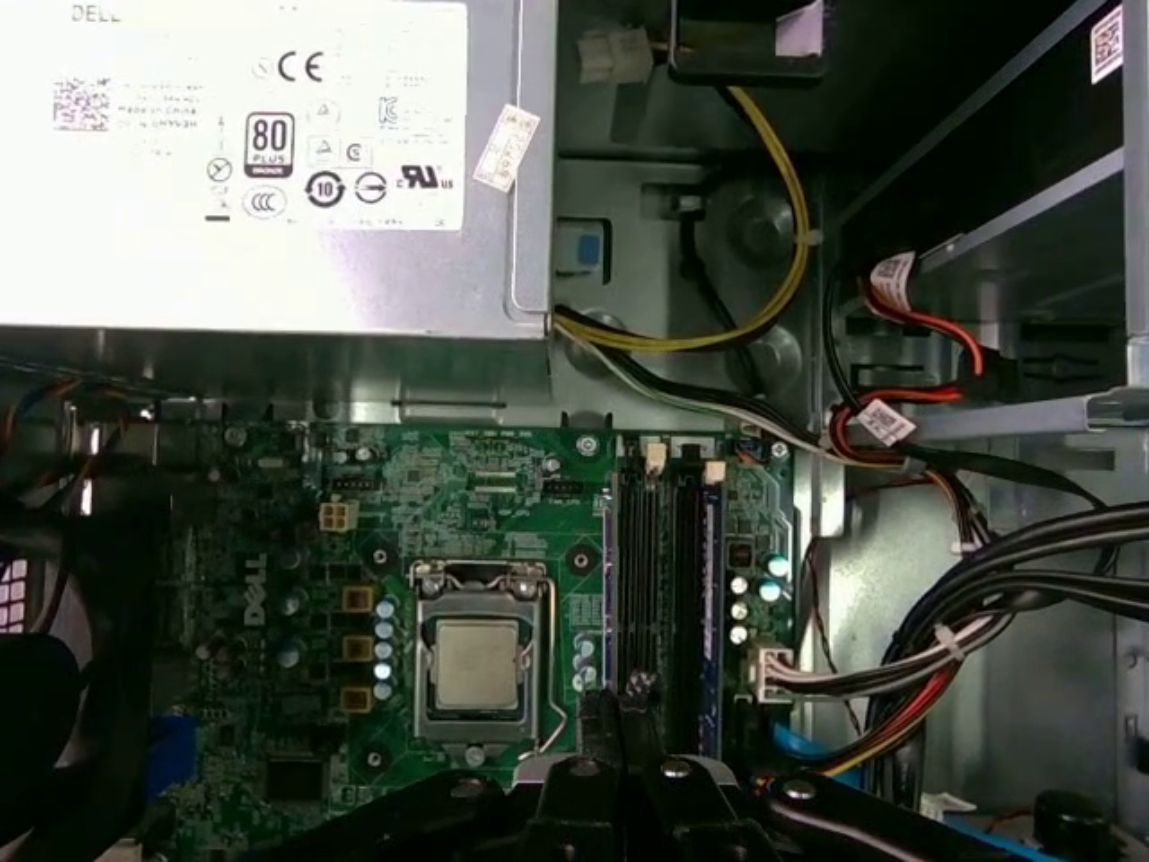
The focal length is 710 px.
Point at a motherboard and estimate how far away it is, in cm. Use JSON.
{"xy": [397, 602], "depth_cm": 26.4}
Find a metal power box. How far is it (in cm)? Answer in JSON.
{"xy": [254, 169], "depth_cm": 12.7}
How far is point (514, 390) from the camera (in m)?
0.22
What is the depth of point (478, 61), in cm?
12.9
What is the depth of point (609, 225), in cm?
28.3
